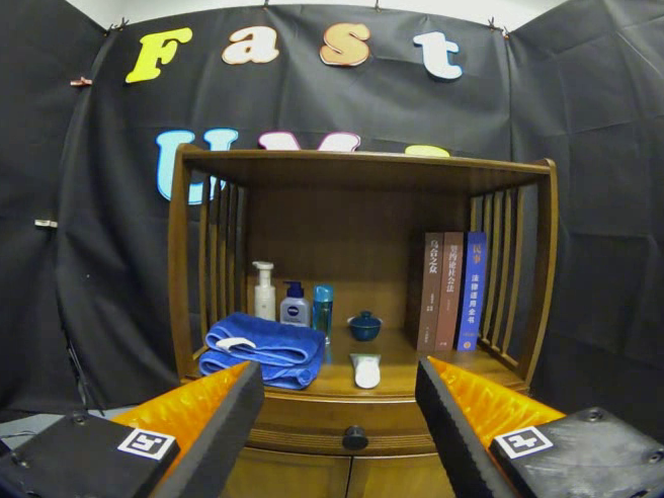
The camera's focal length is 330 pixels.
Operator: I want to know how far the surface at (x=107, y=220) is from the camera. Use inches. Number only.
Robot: 41.1
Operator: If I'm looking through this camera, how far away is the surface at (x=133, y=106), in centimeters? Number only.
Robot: 103.2
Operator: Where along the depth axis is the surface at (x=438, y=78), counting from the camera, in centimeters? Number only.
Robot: 107.8
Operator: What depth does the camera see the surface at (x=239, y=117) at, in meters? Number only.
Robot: 1.071
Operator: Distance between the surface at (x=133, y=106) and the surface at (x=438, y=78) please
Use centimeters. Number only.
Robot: 122.5
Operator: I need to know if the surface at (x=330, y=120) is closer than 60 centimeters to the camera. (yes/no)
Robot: No
